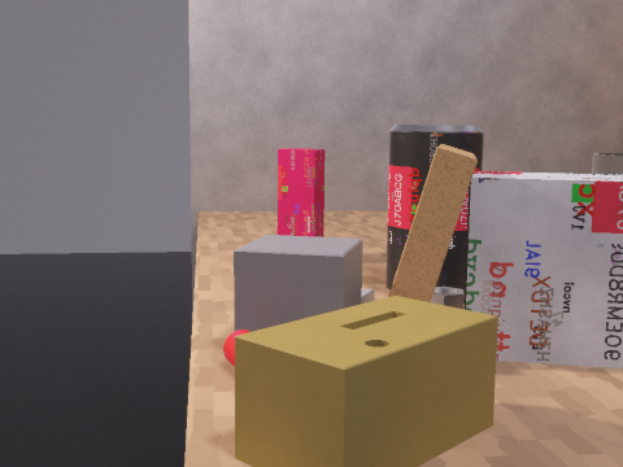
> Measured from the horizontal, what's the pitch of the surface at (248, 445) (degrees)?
90°
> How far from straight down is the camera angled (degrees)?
82°
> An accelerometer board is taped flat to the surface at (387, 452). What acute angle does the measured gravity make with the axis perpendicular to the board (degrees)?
90°
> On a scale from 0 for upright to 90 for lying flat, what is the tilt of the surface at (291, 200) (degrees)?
0°
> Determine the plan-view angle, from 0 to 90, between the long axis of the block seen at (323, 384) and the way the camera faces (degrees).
44°
